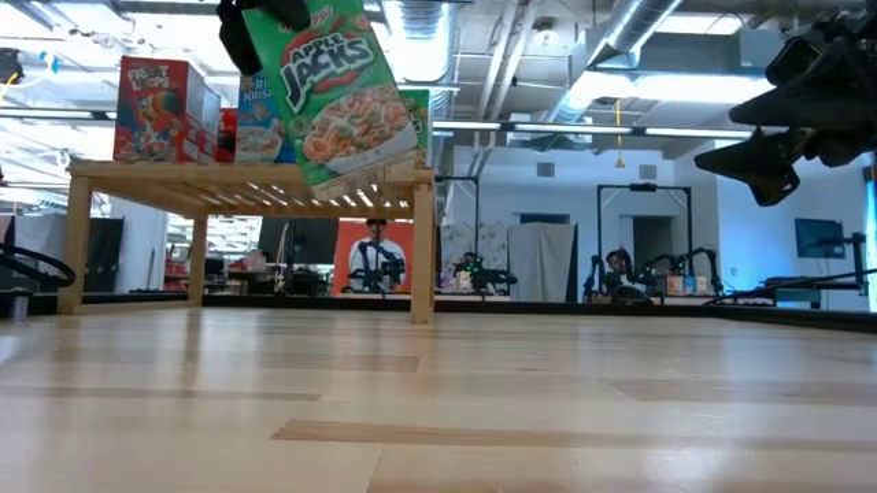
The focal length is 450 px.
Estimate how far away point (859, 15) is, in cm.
33.5
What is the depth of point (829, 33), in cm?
34.6
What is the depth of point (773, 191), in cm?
38.9
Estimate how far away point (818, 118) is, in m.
0.304
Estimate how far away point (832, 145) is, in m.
0.360
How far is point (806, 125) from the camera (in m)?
0.312
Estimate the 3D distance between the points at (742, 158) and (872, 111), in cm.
9.9
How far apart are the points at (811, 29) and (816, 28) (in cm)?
0.3
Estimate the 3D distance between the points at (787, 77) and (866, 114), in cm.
11.4
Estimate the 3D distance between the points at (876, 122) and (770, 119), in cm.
8.3
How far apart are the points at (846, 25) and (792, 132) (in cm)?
8.3
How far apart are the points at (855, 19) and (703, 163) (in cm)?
13.9
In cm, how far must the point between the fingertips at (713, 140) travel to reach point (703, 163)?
3.1
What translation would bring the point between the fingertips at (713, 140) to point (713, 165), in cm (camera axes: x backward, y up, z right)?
-2.6, -1.5, 1.6
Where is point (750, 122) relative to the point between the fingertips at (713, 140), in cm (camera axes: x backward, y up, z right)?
3.3, 0.5, 0.6
